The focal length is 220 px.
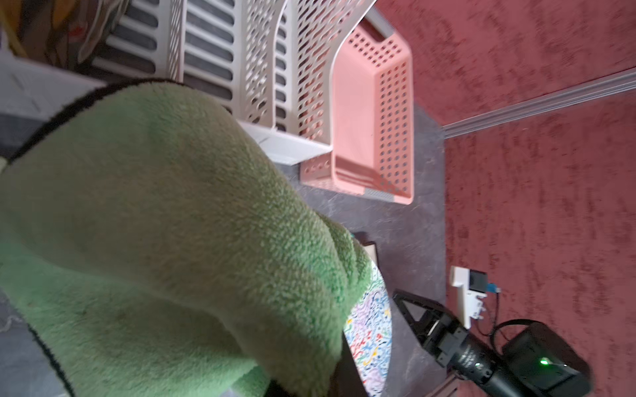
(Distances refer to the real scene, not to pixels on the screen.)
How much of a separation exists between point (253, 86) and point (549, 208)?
78.2 cm

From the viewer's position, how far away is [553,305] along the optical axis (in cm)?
55.6

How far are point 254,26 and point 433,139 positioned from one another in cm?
61.5

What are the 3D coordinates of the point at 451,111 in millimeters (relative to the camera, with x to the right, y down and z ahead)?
(440, -259, 722)

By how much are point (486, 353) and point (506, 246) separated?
0.435 m

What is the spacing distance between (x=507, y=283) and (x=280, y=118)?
0.744 metres

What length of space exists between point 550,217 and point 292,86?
28.74 inches

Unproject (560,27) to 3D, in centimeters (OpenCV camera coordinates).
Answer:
(47.4, -30.6, 43.0)

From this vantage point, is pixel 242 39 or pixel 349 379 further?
pixel 242 39

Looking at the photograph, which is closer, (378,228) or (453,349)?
(453,349)

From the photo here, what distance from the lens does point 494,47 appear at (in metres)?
0.483

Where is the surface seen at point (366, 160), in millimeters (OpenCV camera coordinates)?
(104, -69, 461)

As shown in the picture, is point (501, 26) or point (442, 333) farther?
point (501, 26)

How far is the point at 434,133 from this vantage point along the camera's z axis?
711 mm

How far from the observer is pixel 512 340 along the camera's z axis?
0.318 metres

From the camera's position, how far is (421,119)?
65.4cm

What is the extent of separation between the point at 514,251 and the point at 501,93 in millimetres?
418

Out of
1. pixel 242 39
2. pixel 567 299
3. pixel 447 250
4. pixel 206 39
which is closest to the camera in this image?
pixel 206 39

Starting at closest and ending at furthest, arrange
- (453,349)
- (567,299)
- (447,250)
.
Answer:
(453,349) < (567,299) < (447,250)

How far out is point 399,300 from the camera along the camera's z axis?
386 millimetres

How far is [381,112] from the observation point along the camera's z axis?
476 mm

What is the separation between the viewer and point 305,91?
0.322 meters

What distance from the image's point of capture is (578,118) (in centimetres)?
57.7
